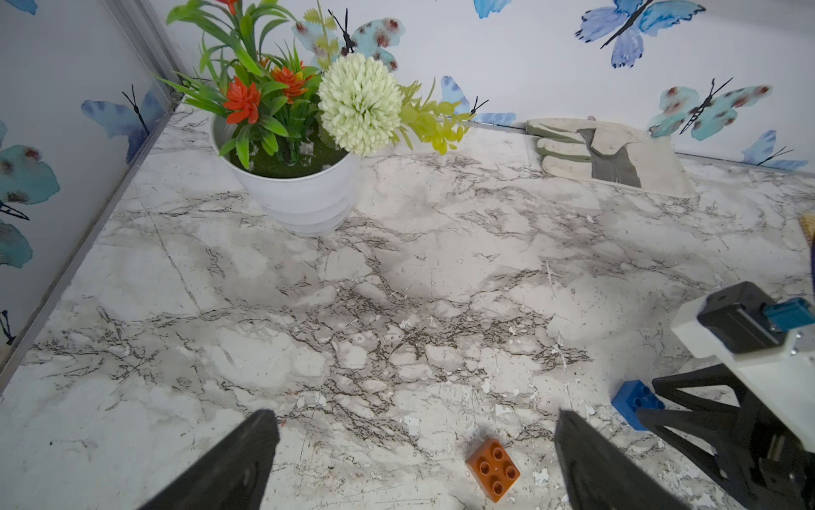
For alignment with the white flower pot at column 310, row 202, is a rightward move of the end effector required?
No
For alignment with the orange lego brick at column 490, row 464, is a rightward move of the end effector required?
Yes
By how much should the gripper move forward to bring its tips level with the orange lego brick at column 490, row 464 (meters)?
Roughly 0.081 meters.
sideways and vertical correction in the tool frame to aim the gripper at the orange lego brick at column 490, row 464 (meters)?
You'd move 0.068 meters right and 0.168 meters down.
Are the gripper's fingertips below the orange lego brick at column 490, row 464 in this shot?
No.
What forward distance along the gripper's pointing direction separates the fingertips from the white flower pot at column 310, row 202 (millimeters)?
Roughly 189 millimeters ahead of the tips.
